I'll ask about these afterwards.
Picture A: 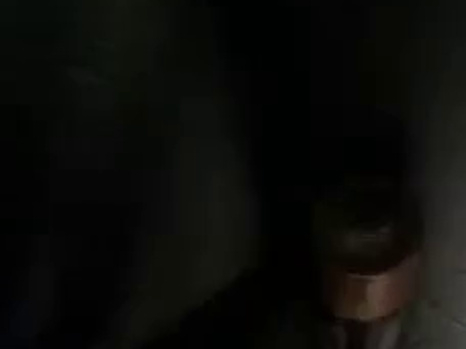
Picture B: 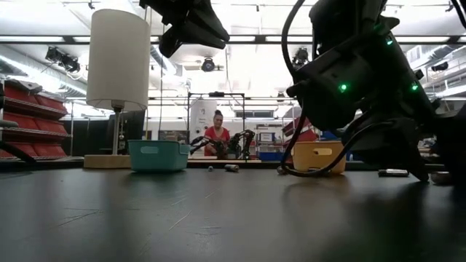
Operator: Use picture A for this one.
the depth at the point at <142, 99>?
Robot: Approx. 6.9 cm
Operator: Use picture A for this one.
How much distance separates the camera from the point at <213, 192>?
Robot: Approx. 8.3 cm
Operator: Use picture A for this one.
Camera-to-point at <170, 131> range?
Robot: Approx. 7.4 cm
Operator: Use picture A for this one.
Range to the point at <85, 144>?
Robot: Approx. 7.5 cm
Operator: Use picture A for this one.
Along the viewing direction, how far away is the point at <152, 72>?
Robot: Approx. 6.5 cm
